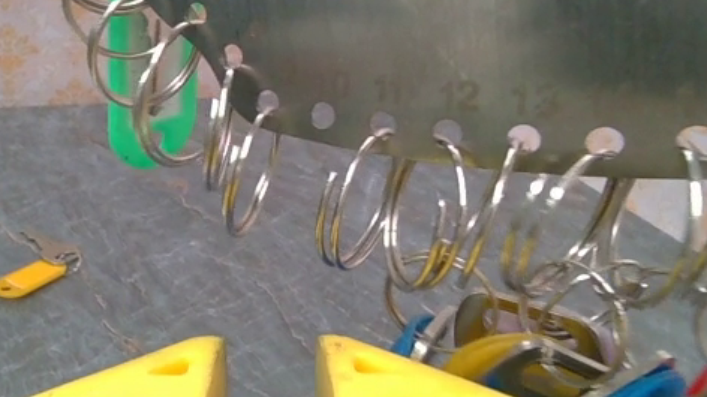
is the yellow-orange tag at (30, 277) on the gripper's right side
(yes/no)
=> no
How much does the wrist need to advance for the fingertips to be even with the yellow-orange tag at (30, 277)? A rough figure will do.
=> 0.22 m
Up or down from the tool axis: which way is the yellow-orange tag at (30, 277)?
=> down
